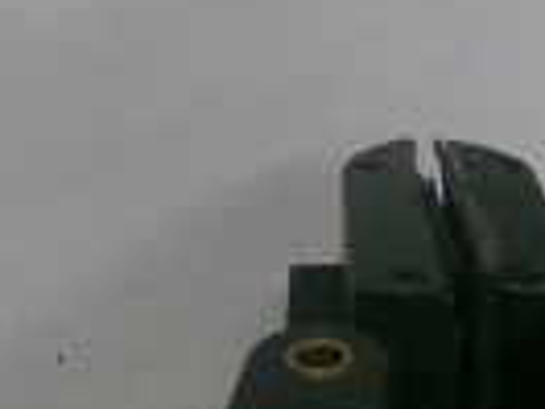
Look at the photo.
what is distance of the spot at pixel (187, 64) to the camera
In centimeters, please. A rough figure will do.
13 cm, roughly.

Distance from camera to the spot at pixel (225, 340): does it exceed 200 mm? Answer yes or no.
no

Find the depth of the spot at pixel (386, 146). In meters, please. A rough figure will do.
Roughly 0.11 m.

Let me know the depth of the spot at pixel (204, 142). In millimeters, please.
Estimated at 123 mm.

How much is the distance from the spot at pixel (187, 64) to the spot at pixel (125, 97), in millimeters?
It comes to 10 mm.

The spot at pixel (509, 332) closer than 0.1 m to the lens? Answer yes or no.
yes

